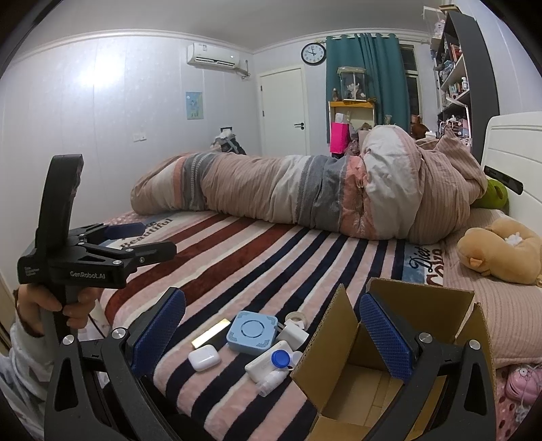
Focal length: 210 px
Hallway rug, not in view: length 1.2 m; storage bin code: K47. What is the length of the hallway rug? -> 1.2 m
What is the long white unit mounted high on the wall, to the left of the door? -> It is an air conditioner.
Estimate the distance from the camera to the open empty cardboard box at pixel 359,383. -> approximately 0.236 metres
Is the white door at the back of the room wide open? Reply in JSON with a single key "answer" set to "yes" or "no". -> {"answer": "no"}
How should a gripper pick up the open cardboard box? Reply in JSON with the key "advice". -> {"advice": "Grip one of the upright cardboard walls gently and lift slowly, so the thin card doesn't bend or crush."}
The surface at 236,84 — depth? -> approximately 2.782 metres
